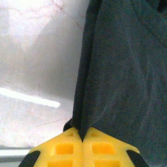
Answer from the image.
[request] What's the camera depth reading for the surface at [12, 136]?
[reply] 14.3 cm.
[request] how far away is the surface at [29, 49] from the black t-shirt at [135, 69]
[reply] 14.4 cm.
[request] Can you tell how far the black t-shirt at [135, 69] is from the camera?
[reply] 19.6 cm.
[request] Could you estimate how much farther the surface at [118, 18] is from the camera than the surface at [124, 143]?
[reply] 8.9 cm.
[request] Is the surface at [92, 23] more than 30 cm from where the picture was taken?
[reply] No.
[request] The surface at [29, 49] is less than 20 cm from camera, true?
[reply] Yes.
